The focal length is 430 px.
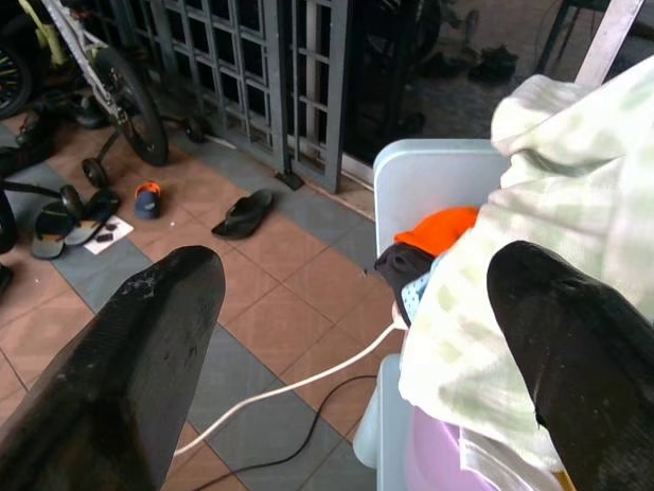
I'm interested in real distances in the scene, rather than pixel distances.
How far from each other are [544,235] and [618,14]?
75.3 centimetres

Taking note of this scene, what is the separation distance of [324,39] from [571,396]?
3.672 feet

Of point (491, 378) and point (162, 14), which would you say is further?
point (162, 14)

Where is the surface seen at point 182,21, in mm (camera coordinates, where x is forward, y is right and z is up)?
(1302, -436, 677)

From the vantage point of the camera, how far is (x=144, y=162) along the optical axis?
1.376 metres

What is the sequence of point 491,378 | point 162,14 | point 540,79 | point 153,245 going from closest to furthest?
point 491,378 < point 540,79 < point 153,245 < point 162,14

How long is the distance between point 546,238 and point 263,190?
1.096 metres

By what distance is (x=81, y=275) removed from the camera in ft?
3.524

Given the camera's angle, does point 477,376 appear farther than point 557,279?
Yes

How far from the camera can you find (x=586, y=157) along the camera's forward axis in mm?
247

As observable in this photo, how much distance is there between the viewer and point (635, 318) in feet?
0.215

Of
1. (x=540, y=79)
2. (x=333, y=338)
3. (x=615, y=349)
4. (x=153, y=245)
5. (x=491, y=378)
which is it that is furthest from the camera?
(x=153, y=245)

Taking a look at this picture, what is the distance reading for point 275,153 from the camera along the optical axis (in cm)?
130.4

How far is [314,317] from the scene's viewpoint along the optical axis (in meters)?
1.018

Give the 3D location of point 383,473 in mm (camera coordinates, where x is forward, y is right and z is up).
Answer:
(518, 68, -275)

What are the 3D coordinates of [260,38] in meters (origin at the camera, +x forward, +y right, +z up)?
(1.131, -0.175, 0.543)

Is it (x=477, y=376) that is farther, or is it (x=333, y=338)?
(x=333, y=338)

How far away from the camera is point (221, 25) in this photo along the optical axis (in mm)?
1203

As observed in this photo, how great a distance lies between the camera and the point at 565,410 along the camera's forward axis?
0.244 feet

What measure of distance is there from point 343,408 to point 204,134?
39.80 inches

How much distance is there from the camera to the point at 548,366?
0.260 ft

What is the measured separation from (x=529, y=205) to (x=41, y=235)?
1225 mm

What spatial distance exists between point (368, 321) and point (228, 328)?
0.323m
